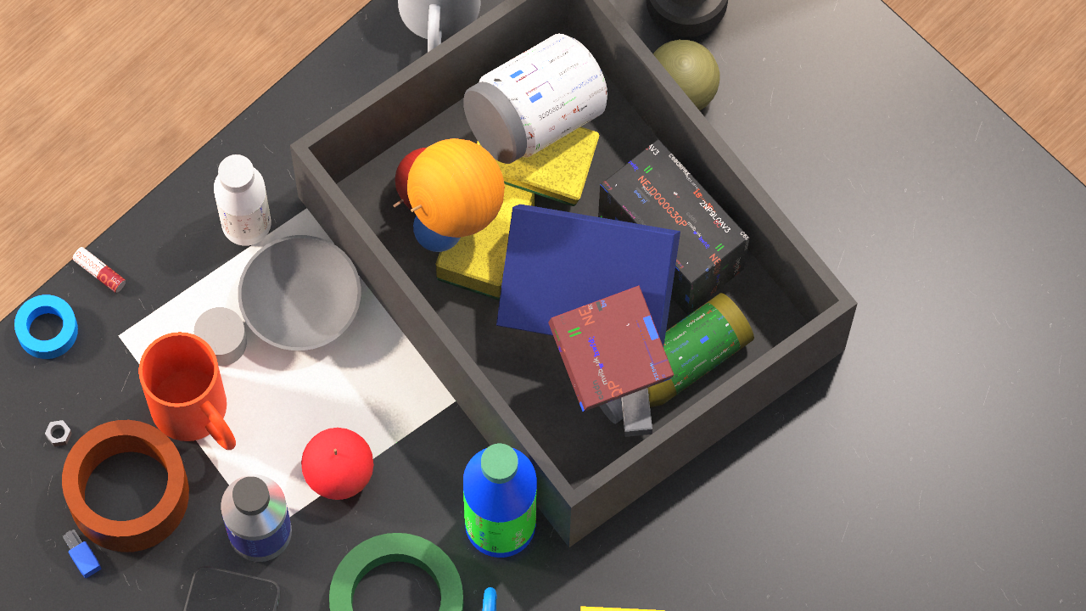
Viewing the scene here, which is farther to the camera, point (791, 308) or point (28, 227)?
point (28, 227)

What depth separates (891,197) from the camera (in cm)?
305.8

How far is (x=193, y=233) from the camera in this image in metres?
3.041

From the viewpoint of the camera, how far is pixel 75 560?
9.598 feet

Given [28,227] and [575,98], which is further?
[28,227]

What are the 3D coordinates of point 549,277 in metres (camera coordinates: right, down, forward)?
(0.005, -0.024, 2.940)

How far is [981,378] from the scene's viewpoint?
300.1 centimetres

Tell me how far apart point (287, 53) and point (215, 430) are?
1161 mm

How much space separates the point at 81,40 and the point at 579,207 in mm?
1170

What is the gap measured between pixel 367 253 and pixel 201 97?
1.135m

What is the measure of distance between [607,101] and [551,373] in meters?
0.262

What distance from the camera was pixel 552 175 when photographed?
2.995 metres

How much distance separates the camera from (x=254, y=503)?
284.2 cm

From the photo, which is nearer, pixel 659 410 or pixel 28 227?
pixel 659 410

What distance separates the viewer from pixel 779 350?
9.452ft

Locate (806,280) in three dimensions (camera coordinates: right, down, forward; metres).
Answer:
(0.225, -0.021, 2.943)

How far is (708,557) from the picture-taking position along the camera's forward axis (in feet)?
9.660
